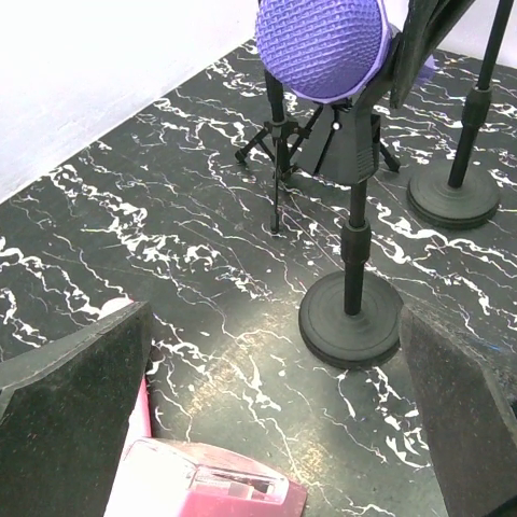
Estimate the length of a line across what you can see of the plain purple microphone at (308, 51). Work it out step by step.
True span ≈ 5.1 cm
Edge pixels: (260, 51), (387, 51)
Span in the image = 387 - 260 = 127 px
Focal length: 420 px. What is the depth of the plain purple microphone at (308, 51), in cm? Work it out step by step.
Depth = focal length × true span / span in the image = 420 × 5.1 / 127 = 16.9 cm
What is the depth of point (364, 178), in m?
0.241
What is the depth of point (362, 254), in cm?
34.0
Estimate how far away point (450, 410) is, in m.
0.107
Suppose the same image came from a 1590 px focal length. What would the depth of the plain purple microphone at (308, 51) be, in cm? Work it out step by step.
Depth = focal length × true span / span in the image = 1590 × 5.1 / 127 = 63.9 cm
